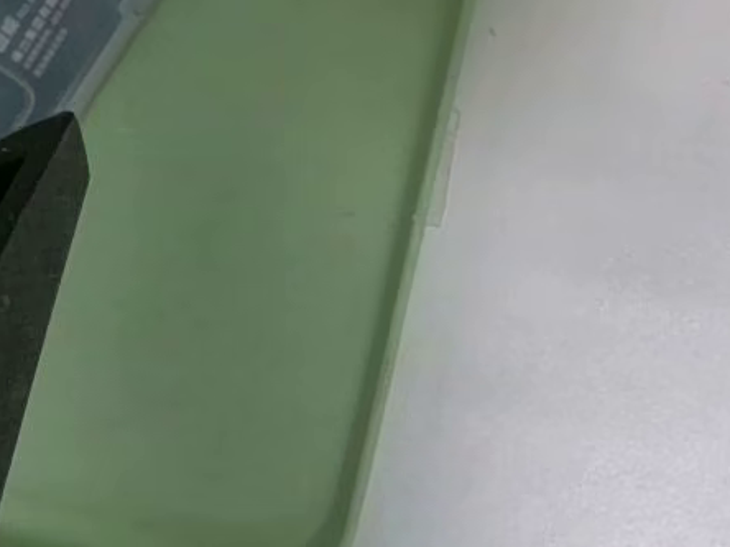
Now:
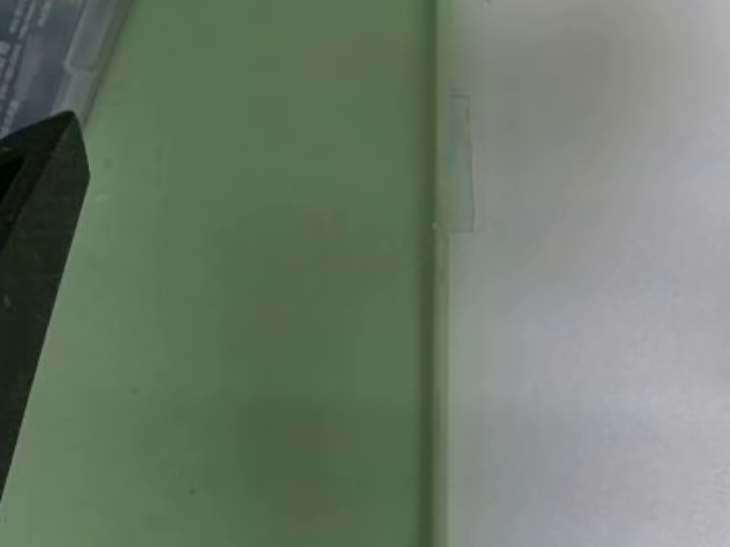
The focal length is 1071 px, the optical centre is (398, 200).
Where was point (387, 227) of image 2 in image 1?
[369, 208]
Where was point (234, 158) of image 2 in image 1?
[247, 121]
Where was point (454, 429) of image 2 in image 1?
[390, 390]
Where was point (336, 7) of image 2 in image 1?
[365, 11]
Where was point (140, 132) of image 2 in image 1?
[167, 79]
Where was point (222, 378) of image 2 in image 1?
[196, 310]
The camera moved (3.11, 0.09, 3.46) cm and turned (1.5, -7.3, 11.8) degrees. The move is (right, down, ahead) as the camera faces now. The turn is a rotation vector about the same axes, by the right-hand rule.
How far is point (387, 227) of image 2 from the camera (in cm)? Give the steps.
Same point in image 1: (369, 208)
Lens distortion: small
With the camera's turn undone = (369, 208) rotated by (-1.5, 7.3, -11.8) degrees = (510, 228)
Shift in x = 510 - 387 = 123 px
Pixels from centre = 510 - 398 = 112 px
Depth = (focal length · move right - pixels from centre · move ahead) / shift = (1071 · 3.11 - 112 · 3.46) / 123 = (3330.81 - 387.52) / 123 = 2943.29 / 123 = 23.9 cm
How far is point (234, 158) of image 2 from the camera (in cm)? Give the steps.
Same point in image 1: (247, 121)
Lens distortion: small
With the camera's turn undone = (247, 121) rotated by (-1.5, 7.3, -11.8) degrees = (374, 168)
Shift in x = 374 - 234 = 140 px
Pixels from centre = 374 - 398 = -24 px
Depth = (focal length · move right - pixels from centre · move ahead) / shift = (1071 · 3.11 - (-24) · 3.46) / 140 = (3330.81 - (-83.04)) / 140 = 3413.85 / 140 = 24.4 cm
